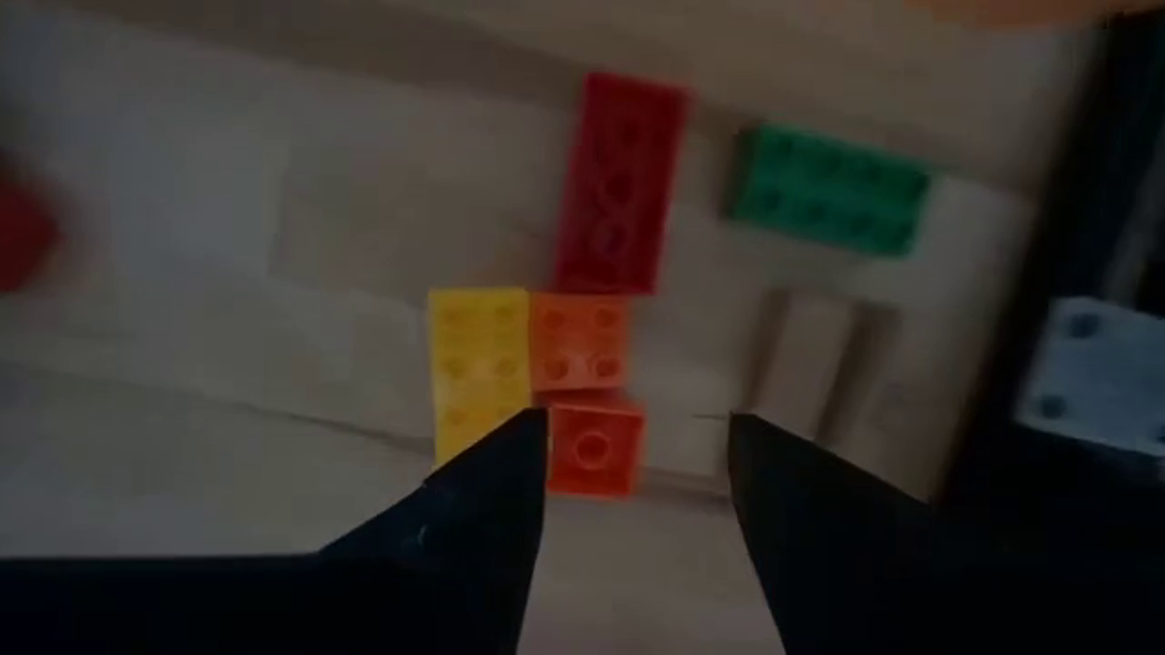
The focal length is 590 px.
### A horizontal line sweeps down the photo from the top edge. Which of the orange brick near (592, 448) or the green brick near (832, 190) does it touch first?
the green brick

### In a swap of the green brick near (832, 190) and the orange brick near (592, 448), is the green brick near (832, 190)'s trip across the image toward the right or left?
left

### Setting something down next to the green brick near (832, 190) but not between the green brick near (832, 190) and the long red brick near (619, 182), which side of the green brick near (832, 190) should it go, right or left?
right

